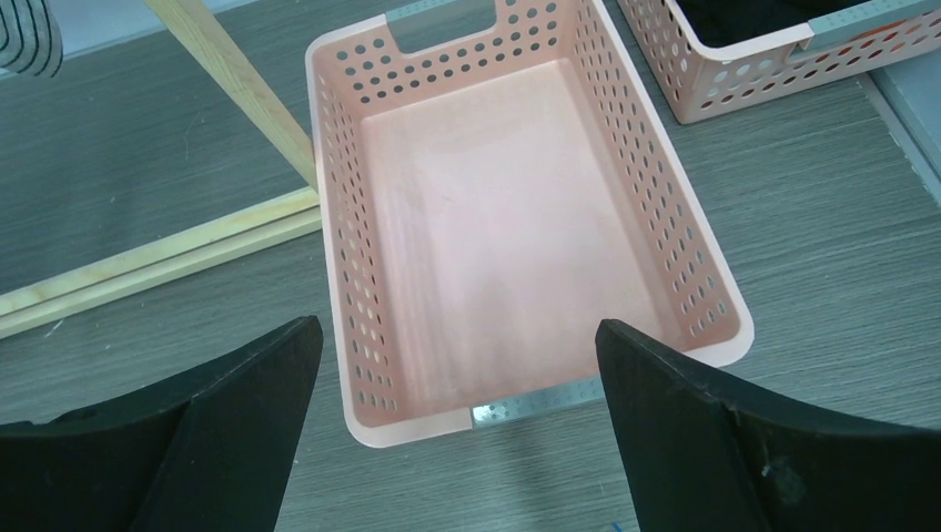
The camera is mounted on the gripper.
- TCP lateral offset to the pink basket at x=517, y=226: right 4.3 cm
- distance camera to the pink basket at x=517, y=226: 36.1 cm
